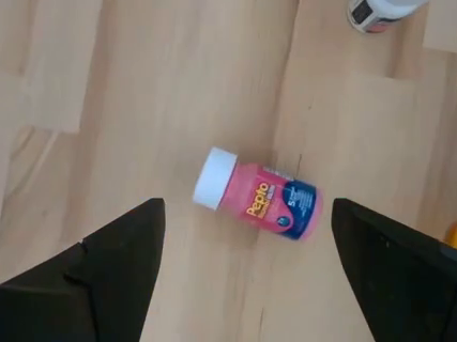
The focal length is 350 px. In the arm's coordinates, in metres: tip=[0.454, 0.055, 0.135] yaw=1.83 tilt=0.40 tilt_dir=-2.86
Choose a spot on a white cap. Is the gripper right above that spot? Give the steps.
White cap: pixel (221, 160)
Going straight down, the gripper lands at: (239, 189)
Offset right in the picture ≈ -0.011 m
Offset up in the picture ≈ 0.017 m
Picture right, in the arm's axes = (cos(yaw), sin(yaw)) = (cos(1.83), sin(1.83)) = (-0.256, 0.967)
Picture up, in the arm's axes = (-sin(yaw), cos(yaw)) = (-0.967, -0.256)
Move = offset right × picture right + offset up × picture up = -0.011 × (-0.256, 0.967) + 0.017 × (-0.967, -0.256) = (-0.014, -0.015) m
Goal = tip + move = (0.454, 0.055) + (-0.014, -0.015) = (0.440, 0.040) m
Distance to move = √((-0.014)² + (-0.015)²) = 0.021 m
Lined up (within 0.02 m)? 0.021 ≥ 0.02, so no
